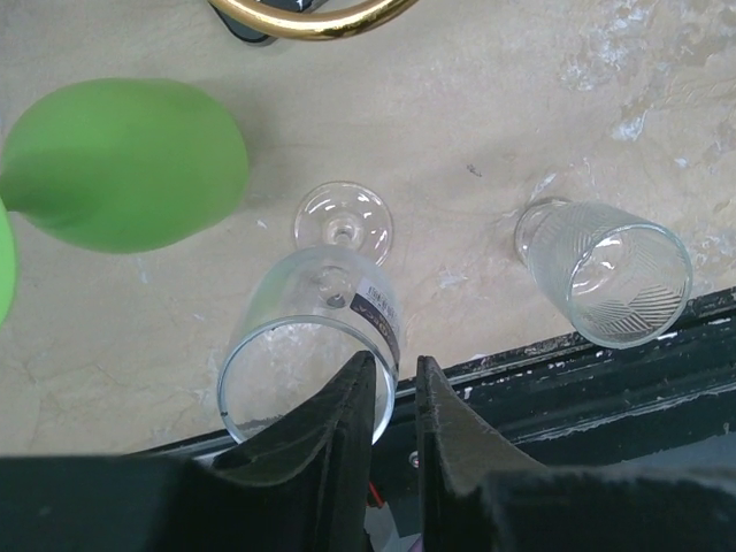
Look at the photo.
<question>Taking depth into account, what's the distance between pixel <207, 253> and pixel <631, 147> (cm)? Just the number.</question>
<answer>30.2</answer>
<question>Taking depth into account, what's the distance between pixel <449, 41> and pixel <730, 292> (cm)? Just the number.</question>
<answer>29.1</answer>
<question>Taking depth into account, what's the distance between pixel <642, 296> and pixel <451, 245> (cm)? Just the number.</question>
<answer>13.1</answer>
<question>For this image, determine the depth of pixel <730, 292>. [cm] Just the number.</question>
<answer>36.0</answer>
